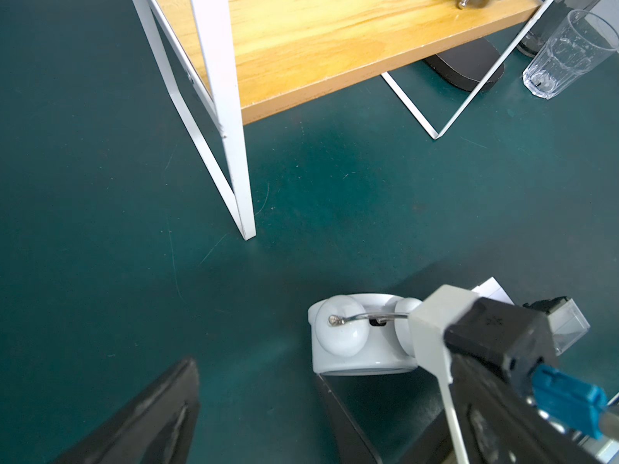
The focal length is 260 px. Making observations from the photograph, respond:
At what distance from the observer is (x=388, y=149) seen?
33.3 cm

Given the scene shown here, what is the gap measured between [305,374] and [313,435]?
44 mm

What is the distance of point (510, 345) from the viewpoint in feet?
0.298

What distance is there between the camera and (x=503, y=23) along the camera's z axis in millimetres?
193

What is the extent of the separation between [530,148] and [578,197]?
9.1 cm

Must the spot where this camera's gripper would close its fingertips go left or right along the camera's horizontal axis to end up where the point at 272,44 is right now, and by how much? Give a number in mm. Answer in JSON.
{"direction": "left", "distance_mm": 28}

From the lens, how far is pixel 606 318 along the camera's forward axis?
0.281 metres

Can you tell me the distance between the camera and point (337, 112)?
0.345 meters

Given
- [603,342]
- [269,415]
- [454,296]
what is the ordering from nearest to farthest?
[454,296], [269,415], [603,342]

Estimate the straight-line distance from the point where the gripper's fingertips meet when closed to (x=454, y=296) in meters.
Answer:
0.071

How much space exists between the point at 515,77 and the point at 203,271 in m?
0.555

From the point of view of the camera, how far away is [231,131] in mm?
135

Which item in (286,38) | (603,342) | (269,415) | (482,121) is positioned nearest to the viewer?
(286,38)

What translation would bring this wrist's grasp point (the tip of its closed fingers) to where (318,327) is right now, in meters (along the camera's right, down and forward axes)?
(-0.001, 0.013, 0.083)

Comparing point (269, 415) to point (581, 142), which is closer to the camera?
point (269, 415)

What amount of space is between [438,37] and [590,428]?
0.205 meters

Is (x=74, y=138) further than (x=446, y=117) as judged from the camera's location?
No

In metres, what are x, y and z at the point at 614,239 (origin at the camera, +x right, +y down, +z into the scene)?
(0.412, 0.009, 0.319)

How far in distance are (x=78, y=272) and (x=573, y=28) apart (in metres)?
0.665

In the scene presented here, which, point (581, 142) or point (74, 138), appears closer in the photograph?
point (74, 138)

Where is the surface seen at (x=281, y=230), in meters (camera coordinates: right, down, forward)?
(-0.029, -0.002, 0.282)

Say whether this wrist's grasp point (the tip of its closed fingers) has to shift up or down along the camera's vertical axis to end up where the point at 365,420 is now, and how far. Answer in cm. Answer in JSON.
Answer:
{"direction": "down", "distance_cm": 10.8}

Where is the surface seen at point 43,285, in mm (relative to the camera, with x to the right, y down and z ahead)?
(-229, 43, 244)

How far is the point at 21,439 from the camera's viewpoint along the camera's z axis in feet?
0.684

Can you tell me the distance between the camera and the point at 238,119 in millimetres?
131

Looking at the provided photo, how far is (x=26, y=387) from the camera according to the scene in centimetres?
21.9

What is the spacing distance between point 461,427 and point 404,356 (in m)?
0.087
